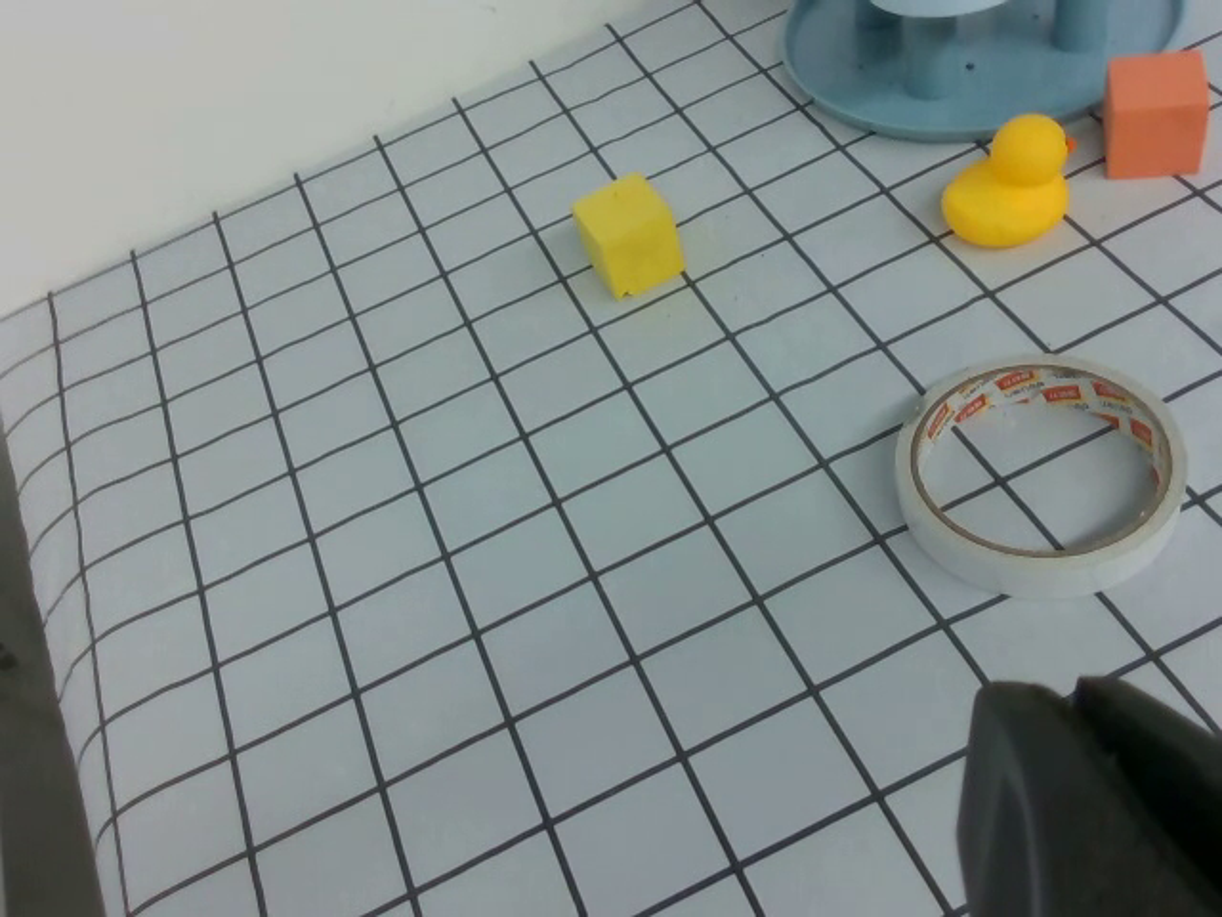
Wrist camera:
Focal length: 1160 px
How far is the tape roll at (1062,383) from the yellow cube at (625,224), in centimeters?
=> 18.6 cm
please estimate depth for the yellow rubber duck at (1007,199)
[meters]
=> 0.465 m
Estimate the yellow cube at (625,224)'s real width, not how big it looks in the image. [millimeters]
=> 38 mm
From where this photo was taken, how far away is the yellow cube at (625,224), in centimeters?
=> 48.9 cm
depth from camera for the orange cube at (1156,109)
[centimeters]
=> 46.3 cm
